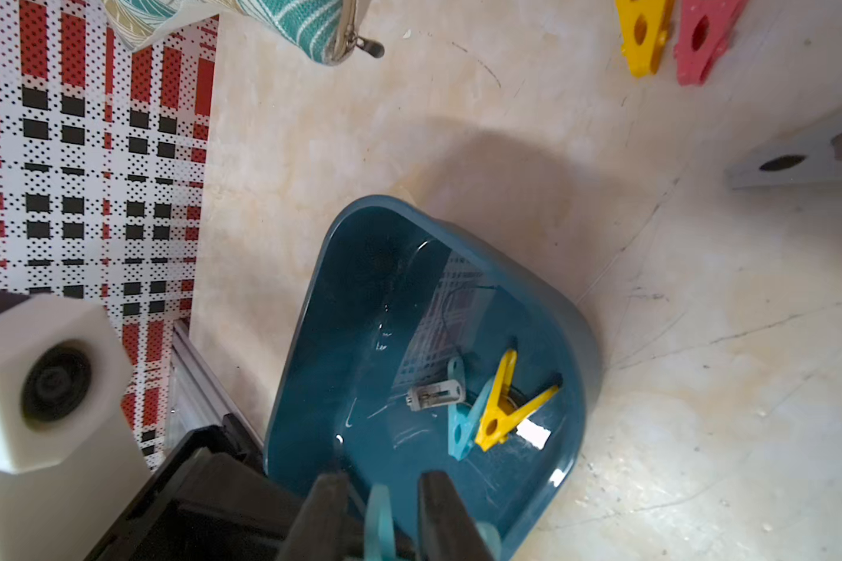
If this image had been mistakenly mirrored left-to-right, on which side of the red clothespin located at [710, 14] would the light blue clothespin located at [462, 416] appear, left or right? right
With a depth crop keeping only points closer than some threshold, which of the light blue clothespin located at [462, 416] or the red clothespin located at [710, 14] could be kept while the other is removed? the red clothespin
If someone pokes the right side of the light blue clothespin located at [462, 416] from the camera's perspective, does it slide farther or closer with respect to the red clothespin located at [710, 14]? farther
